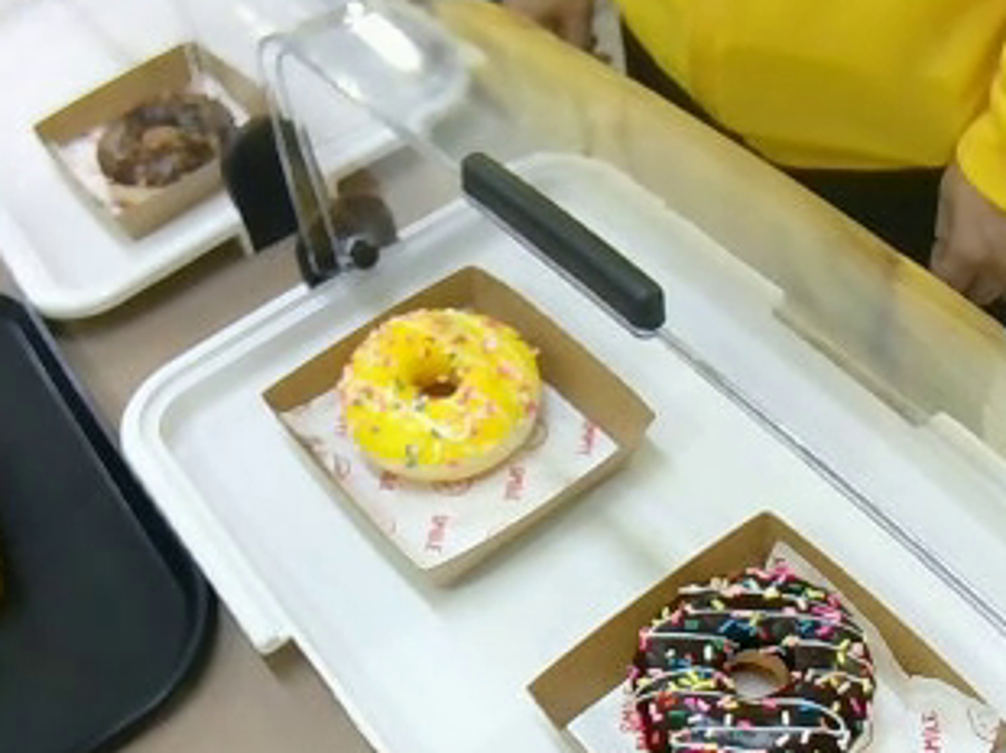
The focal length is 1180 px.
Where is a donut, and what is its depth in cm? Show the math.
Pixel: (777, 624)
Edge pixels: (638, 715), (868, 657)
Apparent size = sqrt((868 - 638)^2 + (715 - 657)^2) = 237 px
Real size ≈ 9.0 cm
Distance = focal length * real size / apparent size = 1180 * 9.0 / 237 = 44.8 cm
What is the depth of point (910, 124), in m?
0.615
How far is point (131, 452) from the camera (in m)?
0.555
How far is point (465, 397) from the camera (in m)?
0.531
